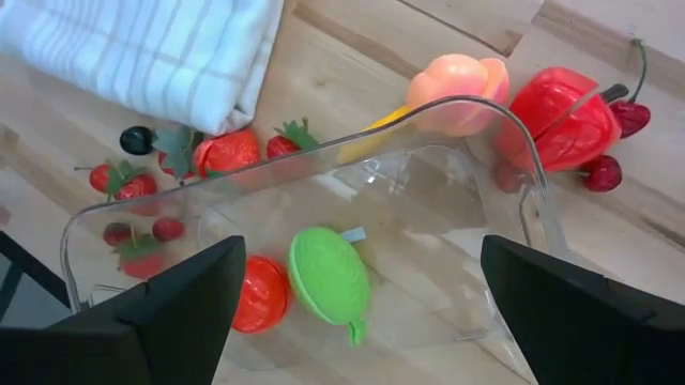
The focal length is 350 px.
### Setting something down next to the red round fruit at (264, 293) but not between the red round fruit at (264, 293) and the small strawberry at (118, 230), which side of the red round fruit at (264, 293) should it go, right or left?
right

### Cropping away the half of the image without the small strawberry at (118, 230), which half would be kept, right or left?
left

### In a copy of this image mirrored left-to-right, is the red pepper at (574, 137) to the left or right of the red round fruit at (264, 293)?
left

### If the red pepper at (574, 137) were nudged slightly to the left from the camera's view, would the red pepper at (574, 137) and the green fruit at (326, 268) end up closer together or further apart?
closer together

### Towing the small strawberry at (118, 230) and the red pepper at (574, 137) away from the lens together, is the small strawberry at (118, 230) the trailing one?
no

